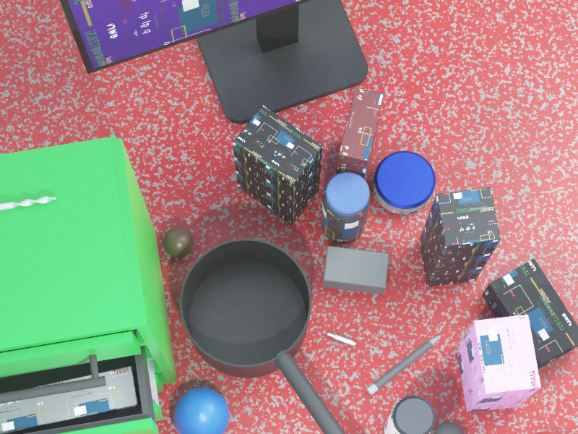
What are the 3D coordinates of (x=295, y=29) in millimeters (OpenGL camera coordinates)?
(10, 266, -1694)

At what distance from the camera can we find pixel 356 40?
1736 mm

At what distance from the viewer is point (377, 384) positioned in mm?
1585

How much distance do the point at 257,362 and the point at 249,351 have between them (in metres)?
0.018

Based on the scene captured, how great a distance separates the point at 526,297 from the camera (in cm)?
156.6

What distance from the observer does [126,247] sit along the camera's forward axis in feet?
4.191

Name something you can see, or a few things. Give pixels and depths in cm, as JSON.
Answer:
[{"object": "marker", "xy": [402, 365], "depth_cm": 159.2}, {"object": "ball", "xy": [178, 242], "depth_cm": 161.1}]

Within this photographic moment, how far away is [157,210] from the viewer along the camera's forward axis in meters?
1.669

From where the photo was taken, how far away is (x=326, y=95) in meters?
1.717

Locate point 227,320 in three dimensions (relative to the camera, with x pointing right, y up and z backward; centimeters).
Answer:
(-8.3, -14.1, -161.8)

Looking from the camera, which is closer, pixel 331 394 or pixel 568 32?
pixel 331 394

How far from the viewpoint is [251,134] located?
1512 mm

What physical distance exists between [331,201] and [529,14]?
47.3cm

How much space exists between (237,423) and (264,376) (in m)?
0.072

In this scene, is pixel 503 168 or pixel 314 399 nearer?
pixel 314 399

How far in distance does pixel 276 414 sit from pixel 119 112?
0.488m

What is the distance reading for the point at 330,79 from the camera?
1718 mm
